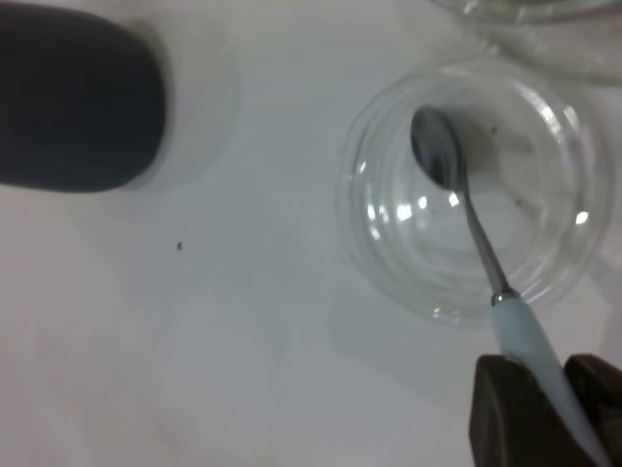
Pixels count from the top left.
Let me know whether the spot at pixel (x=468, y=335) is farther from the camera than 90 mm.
yes

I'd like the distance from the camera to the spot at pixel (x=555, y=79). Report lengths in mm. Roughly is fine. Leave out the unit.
176

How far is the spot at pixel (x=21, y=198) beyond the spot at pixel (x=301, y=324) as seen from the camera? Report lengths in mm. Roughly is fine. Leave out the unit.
177

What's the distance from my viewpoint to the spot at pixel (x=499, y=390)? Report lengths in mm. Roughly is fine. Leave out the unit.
107

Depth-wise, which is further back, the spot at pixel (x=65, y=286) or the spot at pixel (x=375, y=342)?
spot at pixel (x=65, y=286)

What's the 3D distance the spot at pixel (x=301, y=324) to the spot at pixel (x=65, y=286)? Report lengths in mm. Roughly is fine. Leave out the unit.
209

